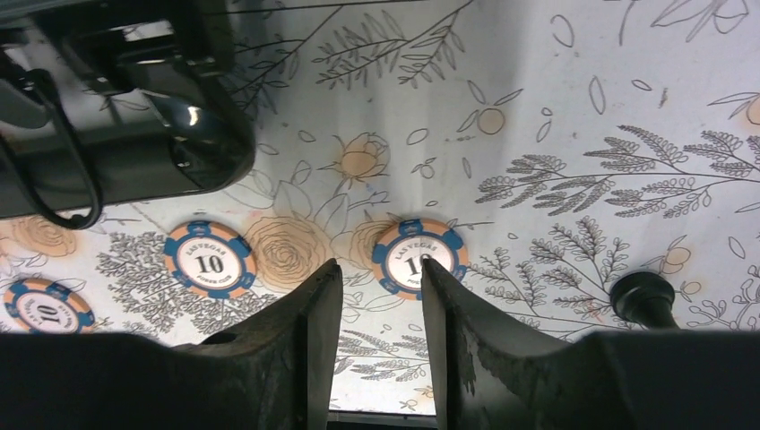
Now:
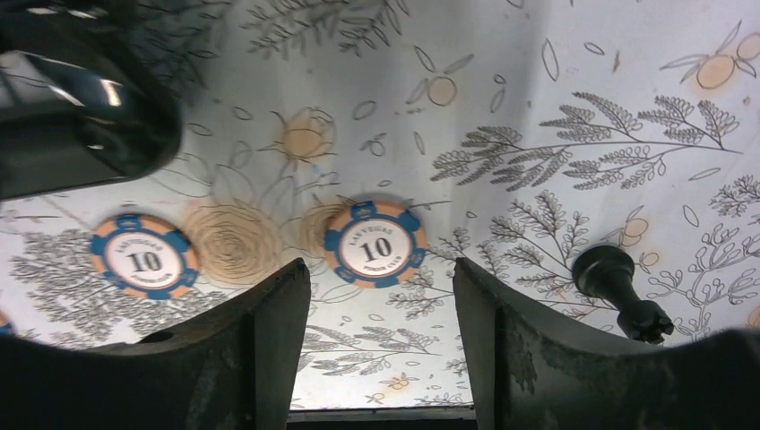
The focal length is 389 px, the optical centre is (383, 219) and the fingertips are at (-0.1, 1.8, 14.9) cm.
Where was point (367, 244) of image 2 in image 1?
[412, 259]
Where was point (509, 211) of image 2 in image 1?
[550, 235]
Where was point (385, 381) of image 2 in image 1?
[419, 388]
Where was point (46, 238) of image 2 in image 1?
[128, 239]
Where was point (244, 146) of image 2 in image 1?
[305, 165]
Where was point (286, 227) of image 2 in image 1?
[337, 240]
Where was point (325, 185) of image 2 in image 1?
[376, 203]
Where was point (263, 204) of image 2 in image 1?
[318, 218]
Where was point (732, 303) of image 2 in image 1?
out of view
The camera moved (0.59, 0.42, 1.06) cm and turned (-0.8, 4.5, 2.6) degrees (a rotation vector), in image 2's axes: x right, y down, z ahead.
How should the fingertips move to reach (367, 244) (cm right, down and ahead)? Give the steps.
In image 1: (412, 259)
Lens distortion: small
Corrected for the turn = (412, 259) rotated by (0.8, -4.5, -2.6) degrees = (383, 253)
Shift in x = 383 − 367 = 16 px
Pixels from centre = 383 − 383 = 0 px
Depth = (focal length × move right − pixels from centre × move ahead) / shift = (389 × 0.59 − 0 × 1.06) / 16 = (229.51 − 0) / 16 = 229.51 / 16 = 14.3 cm
Right of the camera = (x − centre x) × depth / focal length = (367 − 383) × 14.3 / 389 = -0.6 cm
Down from the camera = (y − centre y) × depth / focal length = (244 − 219) × 14.3 / 389 = 0.9 cm
From the fingertips = (right, down, depth) − fingertips = (-0.6, 0.9, 14.3) − (-0.1, 1.8, 14.9) = (-0.5, -0.9, -0.6) cm
If I closed now, would that point be between the fingertips? yes
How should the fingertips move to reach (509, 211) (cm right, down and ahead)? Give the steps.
In image 1: (550, 235)
Lens distortion: small
Corrected for the turn = (550, 235) rotated by (0.8, -4.5, -2.6) degrees = (515, 222)
Shift in y = 222 − 211 = 11 px
Pixels from centre = 222 − 219 = 3 px
Depth = (focal length × move down − pixels from centre × move ahead) / shift = (389 × 0.42 − 3 × 1.06) / 11 = (163.38 − 3.18) / 11 = 160.2 / 11 = 14.6 cm
Right of the camera = (x − centre x) × depth / focal length = (509 − 383) × 14.6 / 389 = 4.7 cm
Down from the camera = (y − centre y) × depth / focal length = (211 − 219) × 14.6 / 389 = -0.3 cm
From the fingertips = (right, down, depth) − fingertips = (4.7, -0.3, 14.6) − (-0.1, 1.8, 14.9) = (4.8, -2.1, -0.3) cm
If I closed now, would that point be between the fingertips? maybe
